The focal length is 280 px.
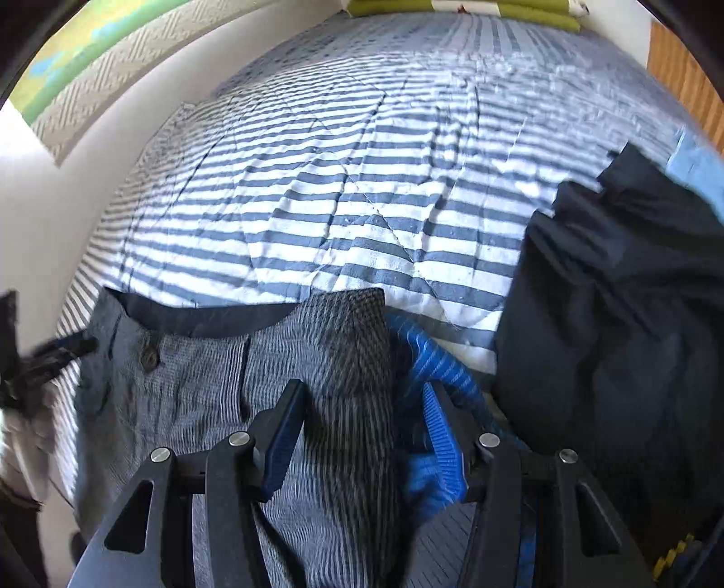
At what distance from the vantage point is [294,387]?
0.105 m

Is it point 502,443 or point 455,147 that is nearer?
point 502,443

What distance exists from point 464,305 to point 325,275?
0.284 ft

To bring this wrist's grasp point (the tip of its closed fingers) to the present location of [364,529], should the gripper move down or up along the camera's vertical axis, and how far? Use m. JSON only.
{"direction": "down", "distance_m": 0.048}

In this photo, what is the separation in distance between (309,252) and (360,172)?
81 mm

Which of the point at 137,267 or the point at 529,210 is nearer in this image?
the point at 529,210

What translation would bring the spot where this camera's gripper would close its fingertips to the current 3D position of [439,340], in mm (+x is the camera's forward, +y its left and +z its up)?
(12, -39, 22)

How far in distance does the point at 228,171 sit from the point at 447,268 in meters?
0.273

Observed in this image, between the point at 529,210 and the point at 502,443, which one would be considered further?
the point at 529,210

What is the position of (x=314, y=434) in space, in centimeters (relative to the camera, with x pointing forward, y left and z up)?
(10.3, 1.9, -4.8)

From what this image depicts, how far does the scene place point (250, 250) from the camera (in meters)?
0.204

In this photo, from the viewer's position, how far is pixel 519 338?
0.399 ft

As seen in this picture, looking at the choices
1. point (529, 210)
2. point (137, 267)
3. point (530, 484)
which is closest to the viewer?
point (530, 484)

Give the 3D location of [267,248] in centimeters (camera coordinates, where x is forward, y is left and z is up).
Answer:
(19.9, 7.2, 4.9)

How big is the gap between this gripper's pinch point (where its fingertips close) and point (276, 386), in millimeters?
45

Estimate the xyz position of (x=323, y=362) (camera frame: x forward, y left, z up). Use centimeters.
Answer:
(11.5, 1.6, -2.1)

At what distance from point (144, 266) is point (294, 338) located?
0.267 m

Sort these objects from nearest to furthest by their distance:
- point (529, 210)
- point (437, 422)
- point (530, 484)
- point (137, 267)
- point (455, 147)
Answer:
point (530, 484) < point (437, 422) < point (529, 210) < point (455, 147) < point (137, 267)

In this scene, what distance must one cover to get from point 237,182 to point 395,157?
0.167 m

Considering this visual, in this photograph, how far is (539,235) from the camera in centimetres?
13.4

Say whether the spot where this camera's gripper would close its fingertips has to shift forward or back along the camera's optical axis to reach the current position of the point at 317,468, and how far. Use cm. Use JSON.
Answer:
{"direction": "back", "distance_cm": 3.2}

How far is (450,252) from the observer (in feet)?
0.516

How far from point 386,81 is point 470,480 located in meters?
0.395

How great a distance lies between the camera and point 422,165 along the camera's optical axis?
0.617ft

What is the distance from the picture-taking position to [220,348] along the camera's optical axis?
0.162m

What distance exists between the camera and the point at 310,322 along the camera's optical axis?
0.421ft

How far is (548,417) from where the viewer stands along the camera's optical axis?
10.0 cm
